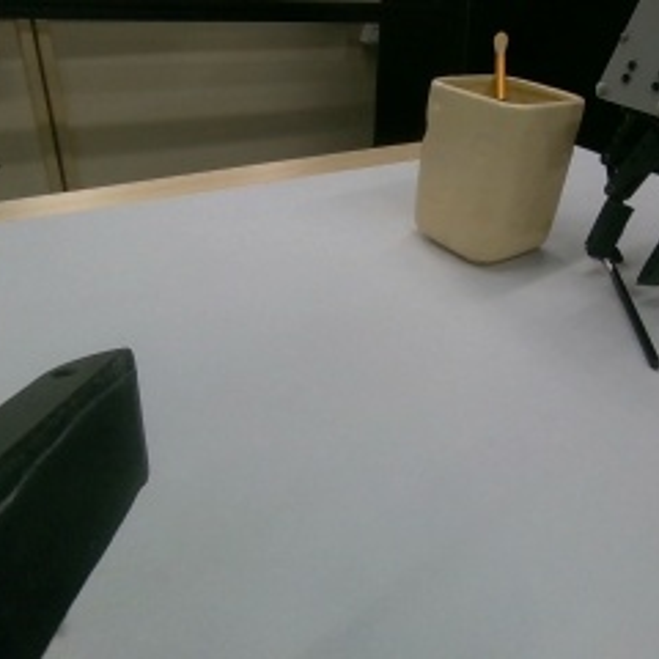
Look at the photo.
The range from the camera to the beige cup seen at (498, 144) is 15 in.
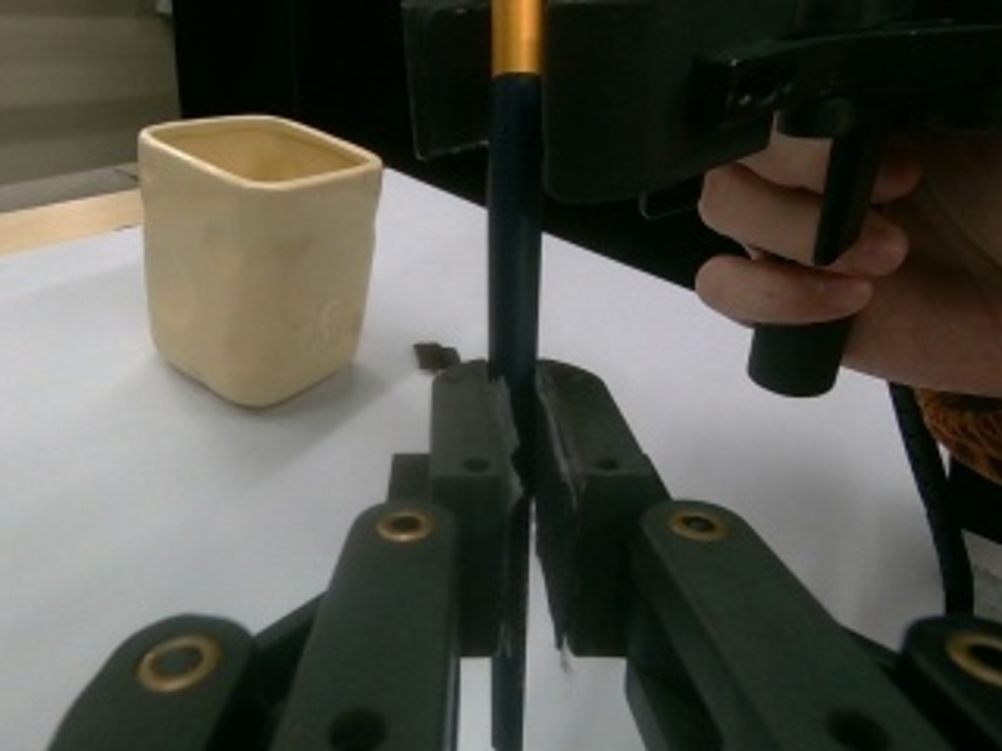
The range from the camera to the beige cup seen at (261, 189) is 10 in.
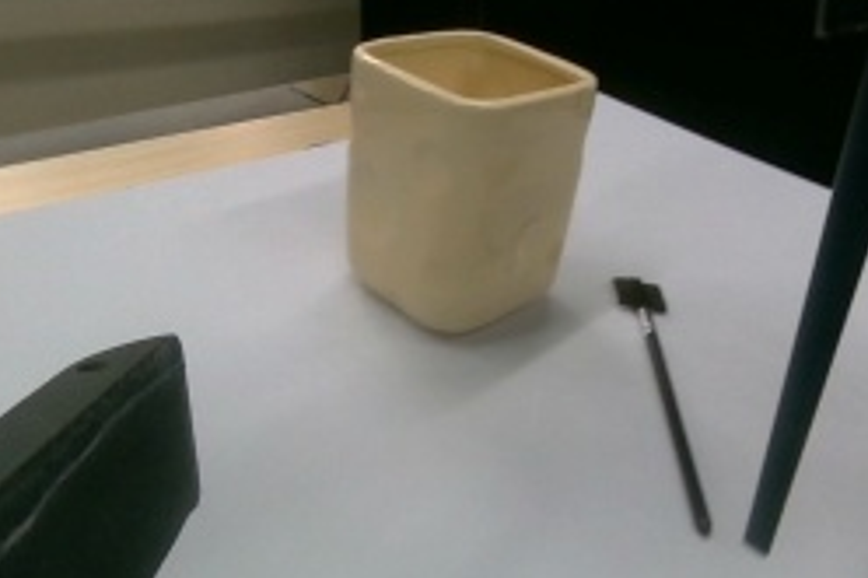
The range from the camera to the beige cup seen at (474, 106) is 11 in.
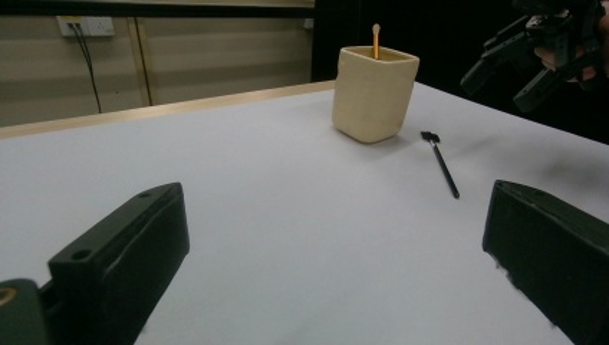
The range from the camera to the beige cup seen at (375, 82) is 15 in.
